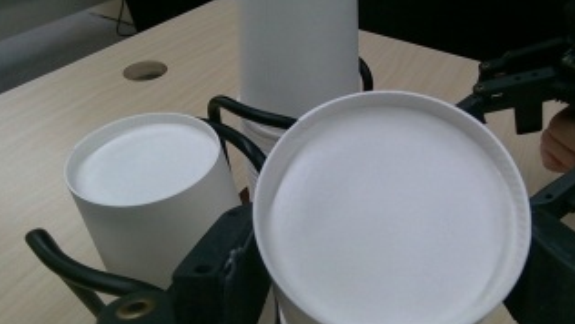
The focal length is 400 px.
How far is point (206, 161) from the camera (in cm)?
14.5
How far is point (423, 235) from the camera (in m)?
0.078
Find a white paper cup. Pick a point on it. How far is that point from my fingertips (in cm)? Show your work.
Where the fingertips would meet: pixel (378, 230), depth ~ 11.4 cm
White paper cup: pixel (390, 208), depth ~ 8.0 cm
Ahead = object depth - fingertip depth = 8.0 - 11.4 = -3.4 cm
Right of the fingertips ~ 0.0 cm
Down from the fingertips ~ -0.7 cm
Total distance = sqrt(ahead**2 + right**2 + down**2) = sqrt((-3.4)**2 + 0.0**2 + (-0.7)**2) = 3.5 cm
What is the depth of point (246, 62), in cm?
19.6
